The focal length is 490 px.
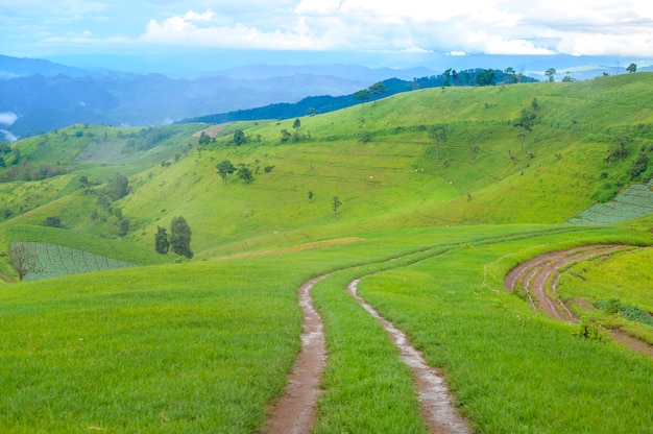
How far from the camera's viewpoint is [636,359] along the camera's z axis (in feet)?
52.0

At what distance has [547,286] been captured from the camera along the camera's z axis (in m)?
41.6

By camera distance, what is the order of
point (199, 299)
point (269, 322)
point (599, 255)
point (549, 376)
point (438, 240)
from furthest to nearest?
point (438, 240) > point (599, 255) > point (199, 299) > point (269, 322) > point (549, 376)

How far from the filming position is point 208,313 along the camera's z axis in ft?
70.4

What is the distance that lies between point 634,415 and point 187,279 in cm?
2984

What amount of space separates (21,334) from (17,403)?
762cm

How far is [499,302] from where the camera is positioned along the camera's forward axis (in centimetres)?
2758

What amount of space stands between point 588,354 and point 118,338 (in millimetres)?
15654

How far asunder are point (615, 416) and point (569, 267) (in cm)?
4272

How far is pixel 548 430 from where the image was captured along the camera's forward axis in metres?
10.1

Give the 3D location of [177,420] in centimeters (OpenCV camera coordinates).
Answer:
(-310, 425, 1018)

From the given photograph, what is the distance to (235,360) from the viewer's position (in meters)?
14.6

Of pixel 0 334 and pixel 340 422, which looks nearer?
pixel 340 422

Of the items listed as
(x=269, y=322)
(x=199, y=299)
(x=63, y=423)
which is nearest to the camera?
(x=63, y=423)

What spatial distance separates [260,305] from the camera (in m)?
24.9

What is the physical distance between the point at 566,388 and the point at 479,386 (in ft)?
7.24

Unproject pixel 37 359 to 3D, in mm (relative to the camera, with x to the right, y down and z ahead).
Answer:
(-8170, 4019, 13781)

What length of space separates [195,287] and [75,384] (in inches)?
748

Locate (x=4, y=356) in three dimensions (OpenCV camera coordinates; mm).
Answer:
(-9252, 4004, 14039)

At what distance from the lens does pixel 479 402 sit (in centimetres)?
1186

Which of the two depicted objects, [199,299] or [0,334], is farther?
[199,299]

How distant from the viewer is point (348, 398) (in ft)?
40.2

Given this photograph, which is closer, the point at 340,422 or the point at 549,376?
the point at 340,422
